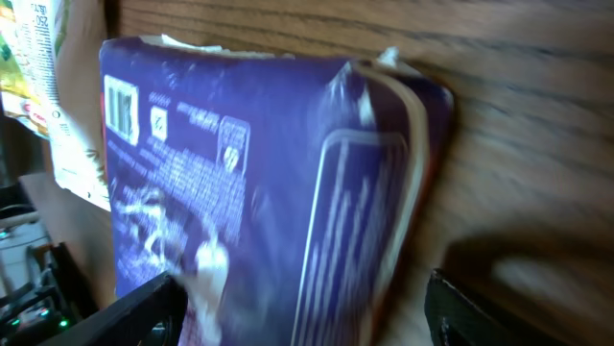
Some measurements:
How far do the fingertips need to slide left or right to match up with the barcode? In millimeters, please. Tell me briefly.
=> It comes to 64 mm left.
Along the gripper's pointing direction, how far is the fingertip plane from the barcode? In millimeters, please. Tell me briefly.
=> Roughly 37 mm ahead of the tips.
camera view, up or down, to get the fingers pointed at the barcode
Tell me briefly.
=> Should be up.
